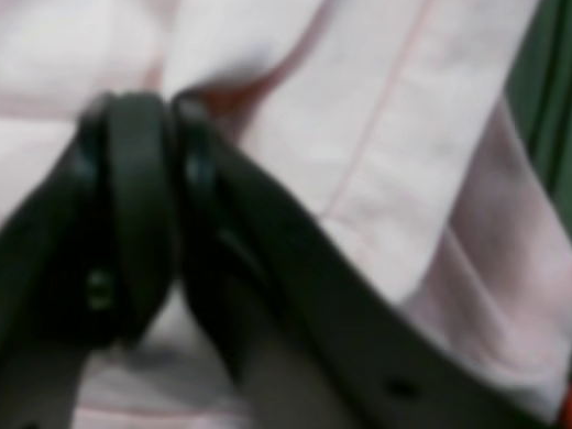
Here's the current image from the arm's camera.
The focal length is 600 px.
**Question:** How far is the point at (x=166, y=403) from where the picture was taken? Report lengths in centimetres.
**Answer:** 14.3 centimetres

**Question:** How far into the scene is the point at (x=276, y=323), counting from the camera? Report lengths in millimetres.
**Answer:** 74 millimetres

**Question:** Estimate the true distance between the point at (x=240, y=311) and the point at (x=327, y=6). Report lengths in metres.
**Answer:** 0.082 metres

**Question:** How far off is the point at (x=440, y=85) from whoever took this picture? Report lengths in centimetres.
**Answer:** 13.9 centimetres

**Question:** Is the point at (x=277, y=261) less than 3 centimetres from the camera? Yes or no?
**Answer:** no

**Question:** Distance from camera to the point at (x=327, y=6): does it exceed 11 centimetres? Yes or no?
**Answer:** yes

